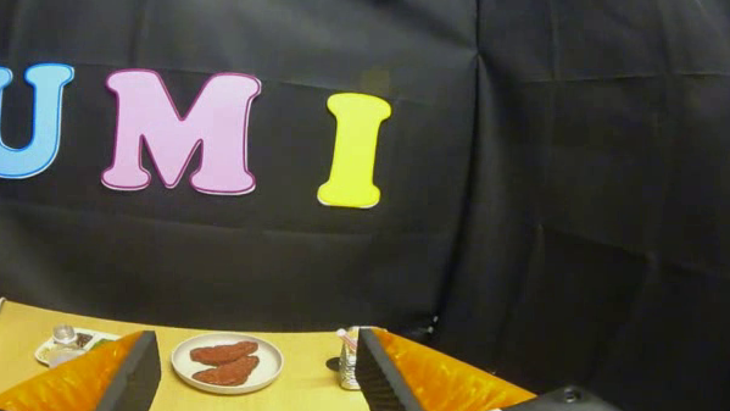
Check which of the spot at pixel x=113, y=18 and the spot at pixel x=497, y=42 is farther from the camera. the spot at pixel x=497, y=42
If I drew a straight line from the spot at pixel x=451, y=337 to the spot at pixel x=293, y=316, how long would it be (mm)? around 469 mm
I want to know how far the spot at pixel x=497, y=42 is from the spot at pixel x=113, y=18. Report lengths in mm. around 998 mm
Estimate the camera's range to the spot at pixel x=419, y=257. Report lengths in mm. around 1055 mm
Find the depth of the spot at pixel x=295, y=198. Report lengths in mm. around 900 mm
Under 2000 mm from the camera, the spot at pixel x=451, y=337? yep
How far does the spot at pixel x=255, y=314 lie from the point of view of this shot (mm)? around 909 mm
